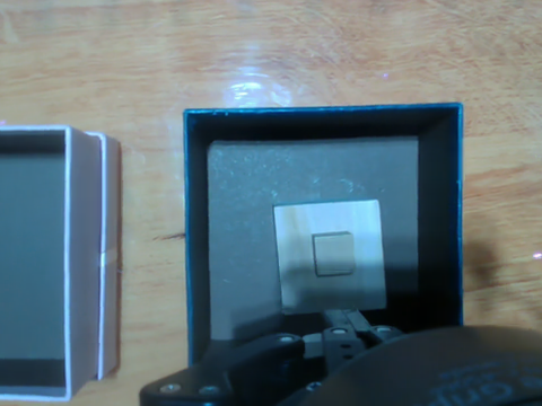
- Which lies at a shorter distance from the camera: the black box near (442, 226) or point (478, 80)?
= black box near (442, 226)
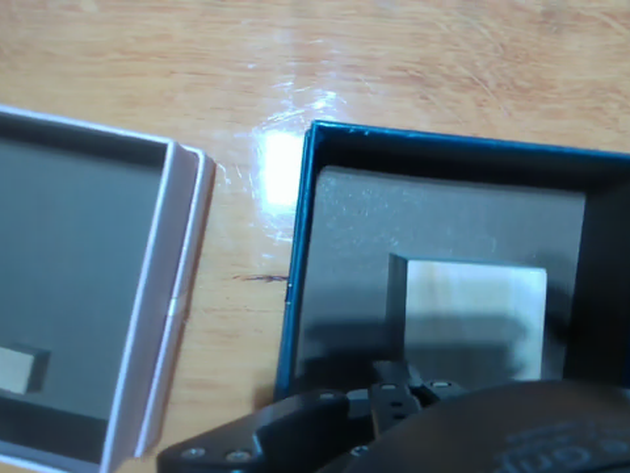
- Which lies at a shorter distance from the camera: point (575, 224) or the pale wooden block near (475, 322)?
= pale wooden block near (475, 322)
